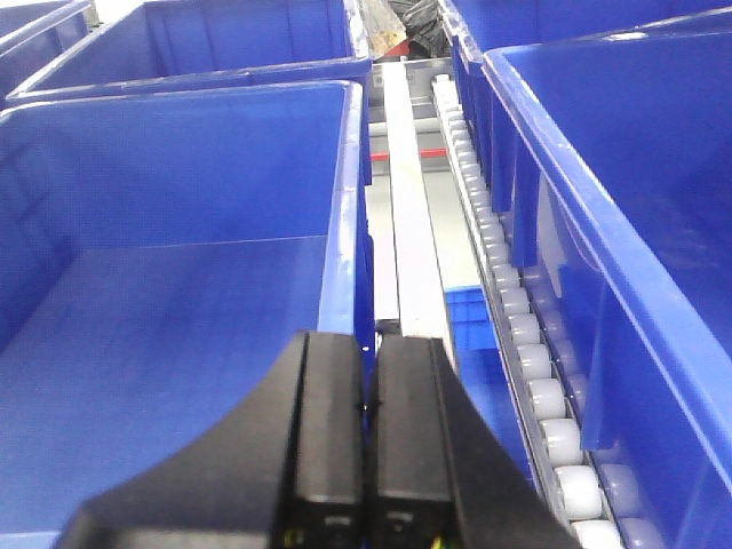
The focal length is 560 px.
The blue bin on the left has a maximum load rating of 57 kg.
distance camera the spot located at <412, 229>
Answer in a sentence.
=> It's 53.3 centimeters away.
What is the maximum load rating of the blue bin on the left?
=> 57 kg
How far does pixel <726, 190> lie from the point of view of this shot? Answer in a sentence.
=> It's about 58.7 centimeters away.
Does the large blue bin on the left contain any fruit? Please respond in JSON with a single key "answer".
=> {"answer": "no"}
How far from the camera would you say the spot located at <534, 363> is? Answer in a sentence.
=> The camera is 43.5 centimeters from the spot located at <534, 363>.
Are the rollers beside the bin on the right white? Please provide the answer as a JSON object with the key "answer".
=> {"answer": "yes"}
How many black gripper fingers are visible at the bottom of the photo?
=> There are two black gripper fingers visible.
